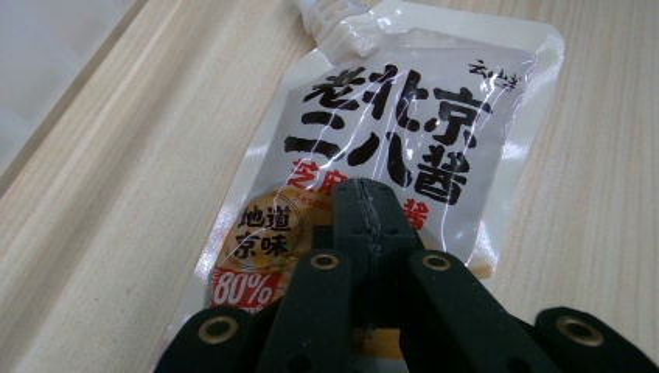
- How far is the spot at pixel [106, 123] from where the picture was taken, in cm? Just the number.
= 11.7
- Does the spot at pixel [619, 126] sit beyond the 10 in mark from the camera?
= No
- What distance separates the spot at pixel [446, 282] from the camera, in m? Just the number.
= 0.059
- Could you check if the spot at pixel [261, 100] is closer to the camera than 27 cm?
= Yes
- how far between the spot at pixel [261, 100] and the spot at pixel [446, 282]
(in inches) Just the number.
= 3.7
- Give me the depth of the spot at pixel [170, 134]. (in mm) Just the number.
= 118
